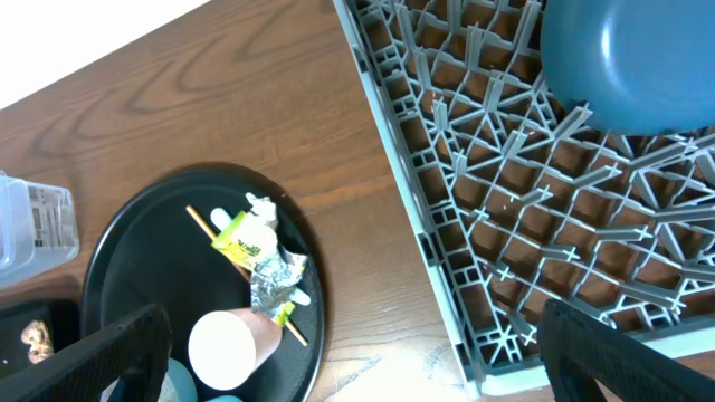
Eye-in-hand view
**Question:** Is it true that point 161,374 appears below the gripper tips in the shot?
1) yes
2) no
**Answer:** 1) yes

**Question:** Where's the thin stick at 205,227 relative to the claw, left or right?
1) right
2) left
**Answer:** 2) left

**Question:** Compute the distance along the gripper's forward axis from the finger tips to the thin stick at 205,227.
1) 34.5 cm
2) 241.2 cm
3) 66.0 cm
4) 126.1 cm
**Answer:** 1) 34.5 cm

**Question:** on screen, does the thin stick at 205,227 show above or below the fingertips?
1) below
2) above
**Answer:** 2) above

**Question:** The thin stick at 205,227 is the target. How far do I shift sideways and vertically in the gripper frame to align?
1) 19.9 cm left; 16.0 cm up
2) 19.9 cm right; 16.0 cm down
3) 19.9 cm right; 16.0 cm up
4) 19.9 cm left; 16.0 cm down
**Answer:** 4) 19.9 cm left; 16.0 cm down

